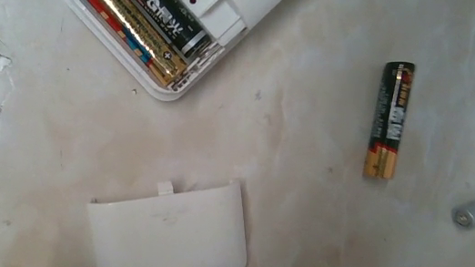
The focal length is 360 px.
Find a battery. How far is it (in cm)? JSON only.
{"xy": [390, 107], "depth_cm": 12.9}
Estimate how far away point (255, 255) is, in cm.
14.0
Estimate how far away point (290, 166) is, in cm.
13.7
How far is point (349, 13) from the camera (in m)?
0.13
